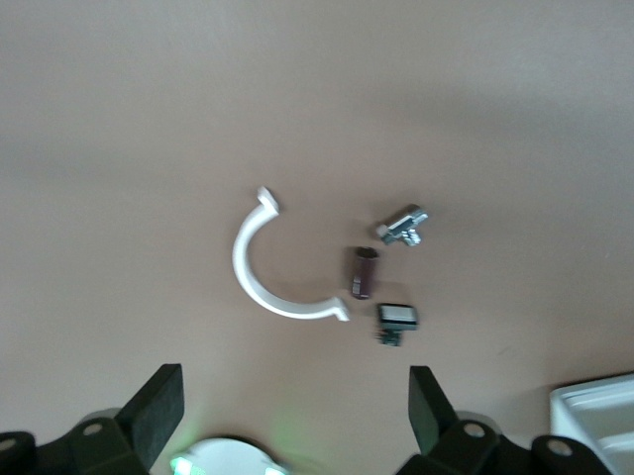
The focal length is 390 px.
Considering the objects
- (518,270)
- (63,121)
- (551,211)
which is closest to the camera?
(63,121)

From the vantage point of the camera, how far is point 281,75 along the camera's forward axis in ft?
1.295

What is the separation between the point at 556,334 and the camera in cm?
54.2

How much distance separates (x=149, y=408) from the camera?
0.404ft

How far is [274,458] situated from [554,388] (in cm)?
47.3

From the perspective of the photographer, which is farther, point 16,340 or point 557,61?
point 16,340

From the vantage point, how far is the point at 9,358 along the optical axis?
56.9 cm

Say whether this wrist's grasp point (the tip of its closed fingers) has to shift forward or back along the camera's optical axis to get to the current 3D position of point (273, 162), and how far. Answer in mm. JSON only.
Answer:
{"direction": "forward", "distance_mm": 271}

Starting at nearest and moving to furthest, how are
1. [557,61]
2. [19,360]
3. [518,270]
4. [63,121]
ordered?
1. [557,61]
2. [63,121]
3. [518,270]
4. [19,360]

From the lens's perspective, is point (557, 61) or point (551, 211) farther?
point (551, 211)

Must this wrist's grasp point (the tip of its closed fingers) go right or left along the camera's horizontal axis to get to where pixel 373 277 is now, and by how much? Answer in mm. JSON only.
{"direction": "right", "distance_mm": 77}

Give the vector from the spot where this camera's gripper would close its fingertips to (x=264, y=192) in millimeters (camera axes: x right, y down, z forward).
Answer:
(-54, -119, 280)

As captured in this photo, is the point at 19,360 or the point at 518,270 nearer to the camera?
the point at 518,270

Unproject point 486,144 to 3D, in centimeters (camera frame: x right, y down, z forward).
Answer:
(18.5, -10.8, 42.4)

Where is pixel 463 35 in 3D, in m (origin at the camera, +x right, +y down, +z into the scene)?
(0.141, -0.205, 0.377)

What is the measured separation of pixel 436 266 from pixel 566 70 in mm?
254

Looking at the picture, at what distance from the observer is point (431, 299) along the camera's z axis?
20.34 inches

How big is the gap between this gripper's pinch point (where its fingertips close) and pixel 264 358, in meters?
0.422

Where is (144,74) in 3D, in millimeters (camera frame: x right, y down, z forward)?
(-182, -173, 395)

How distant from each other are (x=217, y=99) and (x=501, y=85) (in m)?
0.298

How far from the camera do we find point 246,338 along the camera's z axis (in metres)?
0.549

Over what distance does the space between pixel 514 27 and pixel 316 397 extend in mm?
545

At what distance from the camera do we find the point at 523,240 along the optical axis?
47.6 centimetres

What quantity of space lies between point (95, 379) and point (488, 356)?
1.956 feet

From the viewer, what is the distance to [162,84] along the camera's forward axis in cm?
39.9

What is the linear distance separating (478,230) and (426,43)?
223 millimetres

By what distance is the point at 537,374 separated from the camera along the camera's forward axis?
57.6 cm
